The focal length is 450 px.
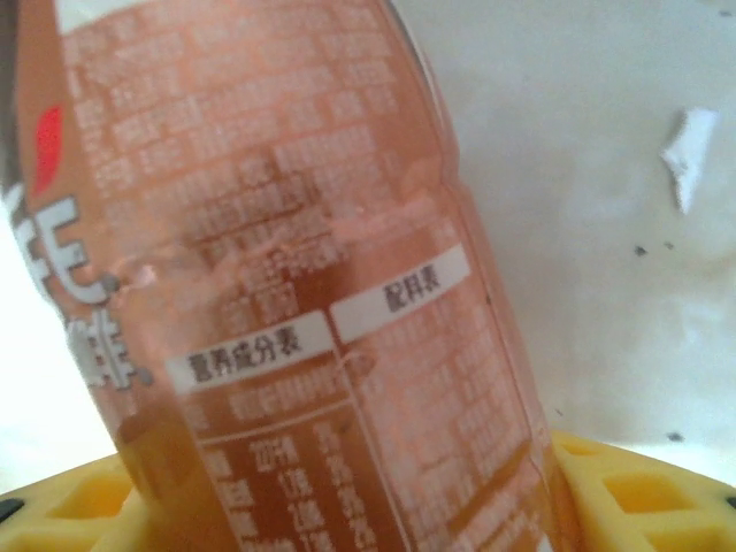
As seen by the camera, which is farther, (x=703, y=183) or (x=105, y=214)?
(x=703, y=183)

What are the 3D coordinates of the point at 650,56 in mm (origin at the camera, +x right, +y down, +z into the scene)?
(54, -43, 85)

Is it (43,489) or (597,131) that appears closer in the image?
(43,489)

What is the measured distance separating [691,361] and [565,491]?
51mm

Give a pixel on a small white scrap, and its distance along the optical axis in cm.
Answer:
(690, 155), 8.8 cm

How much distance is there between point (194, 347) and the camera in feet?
0.17

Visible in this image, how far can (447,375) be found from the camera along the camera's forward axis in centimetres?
5.9

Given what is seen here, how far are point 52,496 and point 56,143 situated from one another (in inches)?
1.96

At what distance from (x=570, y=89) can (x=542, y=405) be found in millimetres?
66

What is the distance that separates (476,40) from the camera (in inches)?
3.38

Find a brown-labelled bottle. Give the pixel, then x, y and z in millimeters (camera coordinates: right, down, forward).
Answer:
(299, 288), at (-8, 1, 52)

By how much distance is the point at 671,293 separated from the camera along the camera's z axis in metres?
0.09

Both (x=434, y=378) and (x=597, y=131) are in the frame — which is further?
(x=597, y=131)

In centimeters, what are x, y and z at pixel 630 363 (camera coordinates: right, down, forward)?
(5.7, 1.8, 9.7)

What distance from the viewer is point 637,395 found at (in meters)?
0.10

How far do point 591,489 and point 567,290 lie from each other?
0.04 m

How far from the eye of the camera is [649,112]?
8.7 cm

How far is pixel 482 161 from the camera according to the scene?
90 mm

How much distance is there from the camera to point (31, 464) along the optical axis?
0.358 ft
